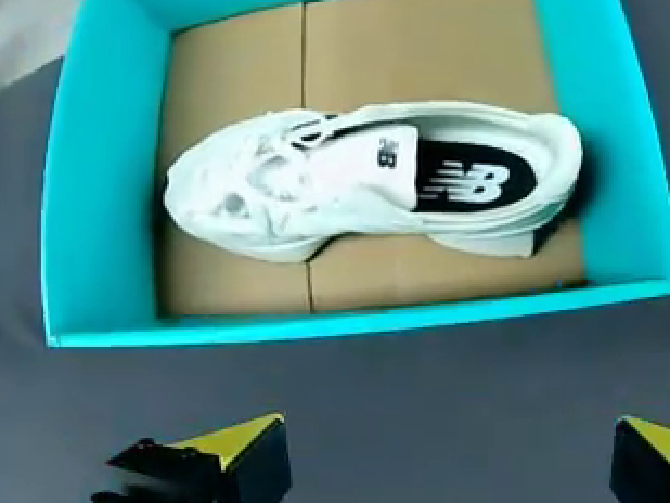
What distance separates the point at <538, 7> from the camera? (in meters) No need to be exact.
0.33 m.
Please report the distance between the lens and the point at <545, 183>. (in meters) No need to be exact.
0.22 m.
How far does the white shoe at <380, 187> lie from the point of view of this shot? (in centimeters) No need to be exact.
25 cm.
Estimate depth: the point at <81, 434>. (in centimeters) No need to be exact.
40 cm.
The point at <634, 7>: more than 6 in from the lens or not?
Yes.
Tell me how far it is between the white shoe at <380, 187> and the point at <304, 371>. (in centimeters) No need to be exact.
17 cm.
